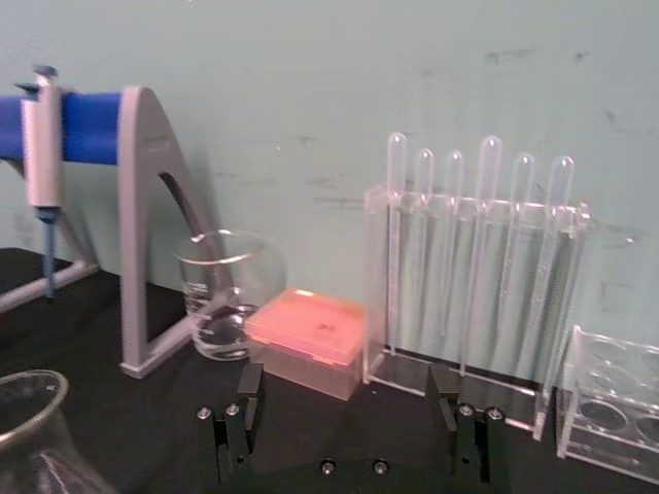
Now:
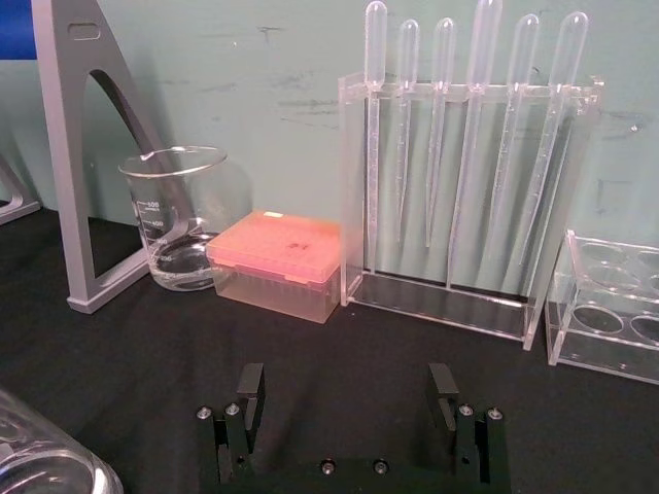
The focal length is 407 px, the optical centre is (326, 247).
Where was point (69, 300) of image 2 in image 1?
[123, 365]
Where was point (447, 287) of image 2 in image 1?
[462, 371]
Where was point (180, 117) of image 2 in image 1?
[227, 203]
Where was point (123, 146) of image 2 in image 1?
[175, 223]
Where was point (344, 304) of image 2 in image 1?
[366, 381]
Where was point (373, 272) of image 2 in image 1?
[394, 351]
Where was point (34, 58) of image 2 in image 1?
[116, 164]
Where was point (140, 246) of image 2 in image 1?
[184, 314]
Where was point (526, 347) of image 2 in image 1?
[536, 437]
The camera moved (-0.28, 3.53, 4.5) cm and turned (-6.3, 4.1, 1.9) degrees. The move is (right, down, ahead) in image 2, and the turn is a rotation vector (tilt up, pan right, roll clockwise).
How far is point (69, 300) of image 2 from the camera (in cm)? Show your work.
In image 1: (123, 365)
Lens distortion: small
Without the rotation = (123, 365) rotated by (6.3, -4.1, -1.9) degrees = (95, 329)
Disparity in y = 329 − 300 = 29 px
Pixels from centre = 329 − 247 = 82 px
Depth = (focal length × move down − pixels from centre × move ahead) ÷ disparity = (407 × 3.53 − 82 × 4.5) ÷ 29 = (1436.71 − 369) ÷ 29 = 1067.71 ÷ 29 = 36.8 cm
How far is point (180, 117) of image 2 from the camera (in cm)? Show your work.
In image 1: (227, 203)
Lens distortion: small
Without the rotation = (227, 203) rotated by (6.3, -4.1, -1.9) degrees = (191, 160)
Disparity in y = 160 − 117 = 43 px
Pixels from centre = 160 − 247 = -87 px
Depth = (focal length × move down − pixels from centre × move ahead) ÷ disparity = (407 × 3.53 − (-87) × 4.5) ÷ 43 = (1436.71 − (-391.5)) ÷ 43 = 1828.21 ÷ 43 = 42.5 cm
